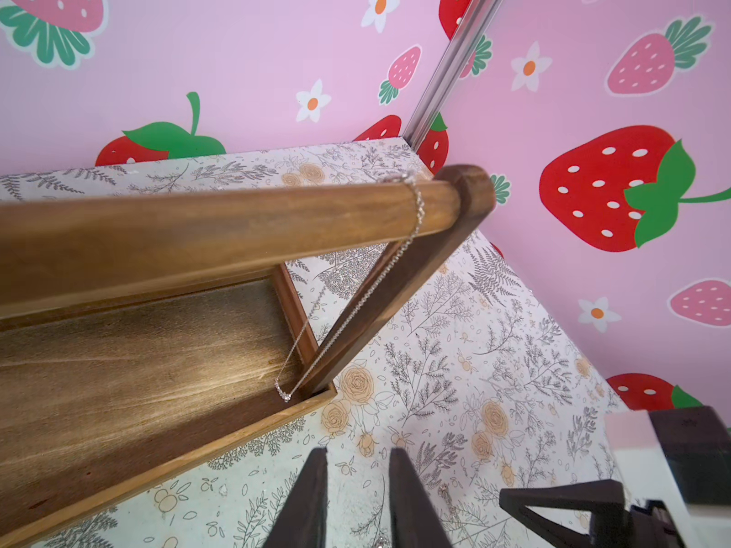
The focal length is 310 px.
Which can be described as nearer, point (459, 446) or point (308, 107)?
point (459, 446)

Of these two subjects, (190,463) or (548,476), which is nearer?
(190,463)

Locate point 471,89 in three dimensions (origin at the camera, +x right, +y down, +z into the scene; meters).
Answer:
(0.191, -0.309, 0.562)

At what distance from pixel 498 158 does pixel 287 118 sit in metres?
0.371

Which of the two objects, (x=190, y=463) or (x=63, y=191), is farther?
(x=63, y=191)

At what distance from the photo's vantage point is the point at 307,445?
0.874 ft

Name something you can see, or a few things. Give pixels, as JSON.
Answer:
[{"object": "necklace", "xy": [420, 213]}]

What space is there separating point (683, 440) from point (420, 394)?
8.52 inches

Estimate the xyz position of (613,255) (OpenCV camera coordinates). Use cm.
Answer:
(38.6, -2.7, 47.8)

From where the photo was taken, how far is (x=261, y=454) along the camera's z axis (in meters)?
0.250

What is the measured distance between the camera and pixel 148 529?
20.4cm

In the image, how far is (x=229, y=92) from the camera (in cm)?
37.7

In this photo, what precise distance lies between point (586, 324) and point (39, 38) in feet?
2.484

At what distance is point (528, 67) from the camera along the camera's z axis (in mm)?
490

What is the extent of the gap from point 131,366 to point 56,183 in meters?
0.204

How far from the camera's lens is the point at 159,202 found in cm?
6.1

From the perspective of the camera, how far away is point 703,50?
36.0 cm

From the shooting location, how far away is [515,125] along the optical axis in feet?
1.728
